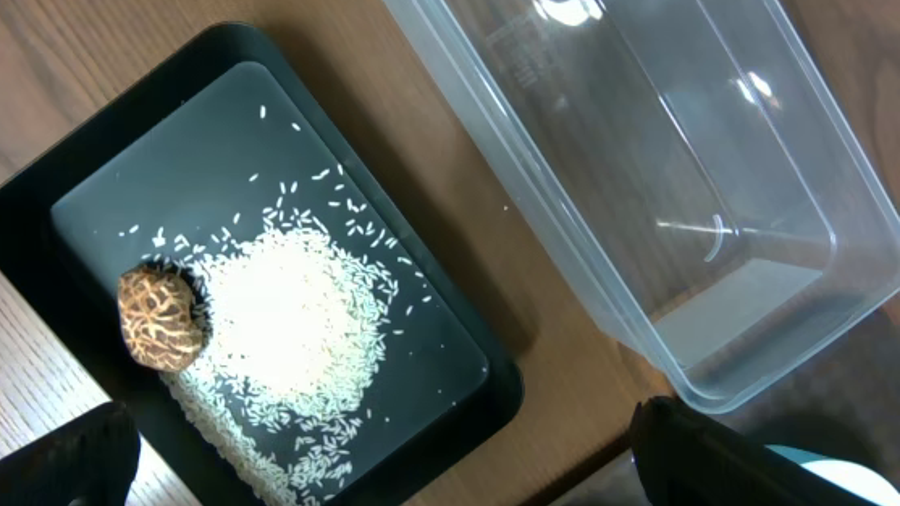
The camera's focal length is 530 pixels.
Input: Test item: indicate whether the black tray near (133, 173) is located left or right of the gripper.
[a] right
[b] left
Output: b
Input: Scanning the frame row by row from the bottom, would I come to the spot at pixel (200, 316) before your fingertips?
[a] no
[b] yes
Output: a
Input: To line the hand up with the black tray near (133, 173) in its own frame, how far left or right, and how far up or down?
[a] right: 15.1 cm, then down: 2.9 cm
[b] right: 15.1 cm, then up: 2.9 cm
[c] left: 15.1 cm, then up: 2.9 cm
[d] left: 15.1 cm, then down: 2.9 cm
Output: d
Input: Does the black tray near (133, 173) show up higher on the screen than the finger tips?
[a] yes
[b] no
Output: a
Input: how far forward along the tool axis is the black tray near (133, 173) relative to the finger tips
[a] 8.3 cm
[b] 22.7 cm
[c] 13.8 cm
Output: b
